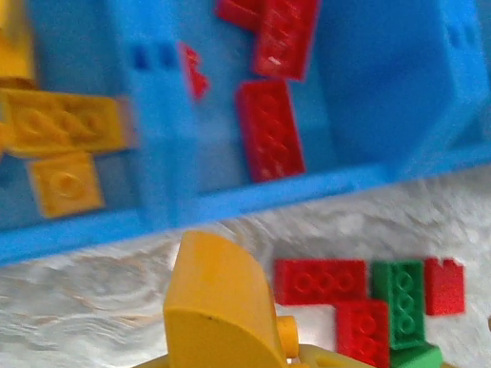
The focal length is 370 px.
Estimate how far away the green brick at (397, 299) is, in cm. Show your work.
Actual size ≈ 6.5 cm
Edge pixels: (397, 262), (398, 349)
Size in the image = √((398 − 397)² + (349 − 262)²) = 87 px
Depth = focal length × actual size / size in the image = 370 × 6.5 / 87 = 27.6 cm
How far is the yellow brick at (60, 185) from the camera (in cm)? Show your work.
Actual size ≈ 3.4 cm
Edge pixels: (34, 192), (97, 176)
Size in the image = √((97 − 34)² + (192 − 176)²) = 65 px
Depth = focal length × actual size / size in the image = 370 × 3.4 / 65 = 19.4 cm
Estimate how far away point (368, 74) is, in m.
0.232
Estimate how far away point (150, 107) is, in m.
0.138
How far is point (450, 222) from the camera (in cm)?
32.1
